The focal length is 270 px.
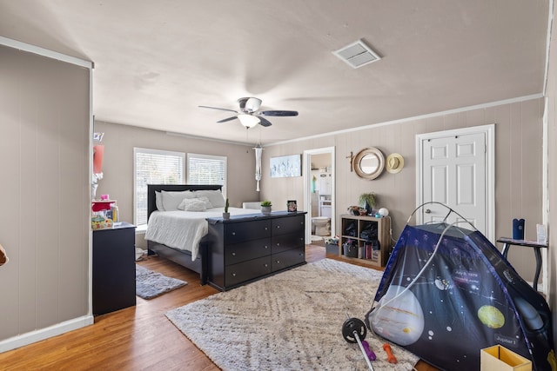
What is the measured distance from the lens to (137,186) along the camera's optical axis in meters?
4.97

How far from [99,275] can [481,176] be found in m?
4.74

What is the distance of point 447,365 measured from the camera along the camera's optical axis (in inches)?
70.6

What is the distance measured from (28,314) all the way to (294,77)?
3123 mm

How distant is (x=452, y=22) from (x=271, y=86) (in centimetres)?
170

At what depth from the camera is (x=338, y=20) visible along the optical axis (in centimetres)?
179

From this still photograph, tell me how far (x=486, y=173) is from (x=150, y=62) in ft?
14.0

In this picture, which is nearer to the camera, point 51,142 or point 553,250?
point 553,250

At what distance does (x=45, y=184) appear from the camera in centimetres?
226

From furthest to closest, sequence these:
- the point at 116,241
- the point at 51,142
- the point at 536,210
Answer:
the point at 536,210 → the point at 116,241 → the point at 51,142

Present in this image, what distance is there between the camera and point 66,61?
7.58 ft

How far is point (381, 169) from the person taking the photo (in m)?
4.62

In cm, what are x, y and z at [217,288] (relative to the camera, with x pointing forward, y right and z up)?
(321, -74, -125)

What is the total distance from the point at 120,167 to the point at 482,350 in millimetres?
5315

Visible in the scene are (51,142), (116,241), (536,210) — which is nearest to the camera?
(51,142)

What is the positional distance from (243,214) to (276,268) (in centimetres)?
93

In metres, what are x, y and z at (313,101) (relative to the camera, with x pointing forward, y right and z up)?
(3.47, 0.46, 1.10)

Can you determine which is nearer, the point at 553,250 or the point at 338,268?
the point at 553,250

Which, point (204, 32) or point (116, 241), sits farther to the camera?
point (116, 241)

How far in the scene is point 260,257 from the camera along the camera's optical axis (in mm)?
3551

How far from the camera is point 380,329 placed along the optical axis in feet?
7.16

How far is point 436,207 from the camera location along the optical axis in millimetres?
4016

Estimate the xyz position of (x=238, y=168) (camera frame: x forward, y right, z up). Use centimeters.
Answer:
(671, -100, 44)
